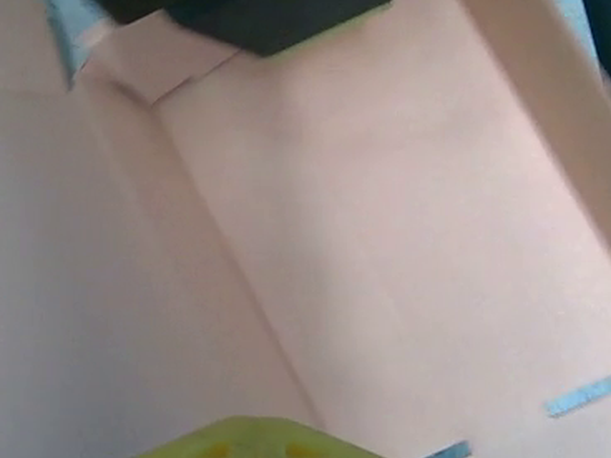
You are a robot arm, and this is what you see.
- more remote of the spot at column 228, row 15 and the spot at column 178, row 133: the spot at column 178, row 133
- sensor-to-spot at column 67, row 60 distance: 19 centimeters
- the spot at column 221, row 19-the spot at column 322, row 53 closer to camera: the spot at column 221, row 19
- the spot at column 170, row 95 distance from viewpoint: 22 centimeters
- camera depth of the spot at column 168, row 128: 23 centimeters
